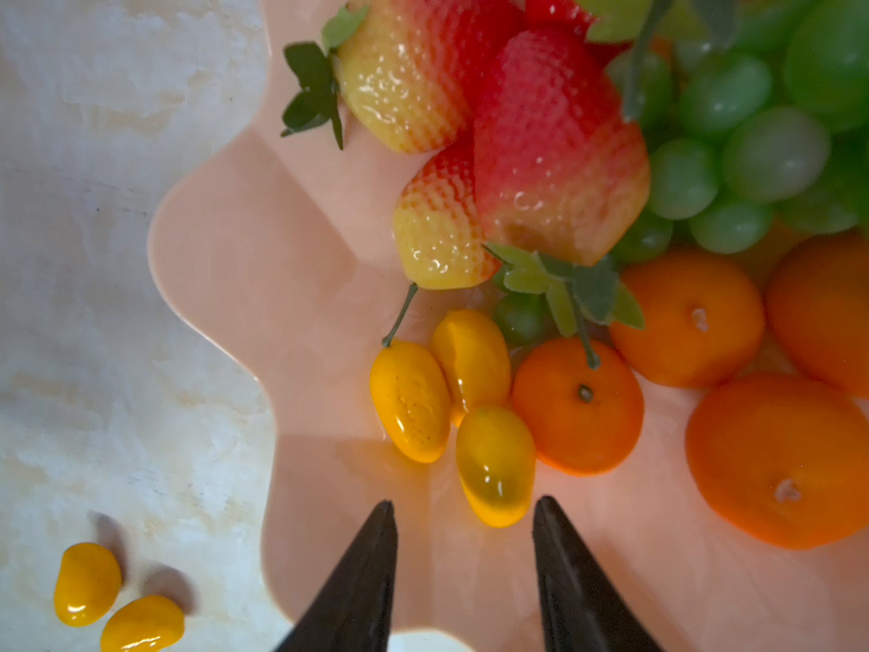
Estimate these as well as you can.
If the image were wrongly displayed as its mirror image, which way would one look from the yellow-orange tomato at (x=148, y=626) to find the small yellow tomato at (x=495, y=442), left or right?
left
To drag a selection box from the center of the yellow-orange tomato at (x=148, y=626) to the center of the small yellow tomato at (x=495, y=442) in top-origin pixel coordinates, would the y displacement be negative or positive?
negative
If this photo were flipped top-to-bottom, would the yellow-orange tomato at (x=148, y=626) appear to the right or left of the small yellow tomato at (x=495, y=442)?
left
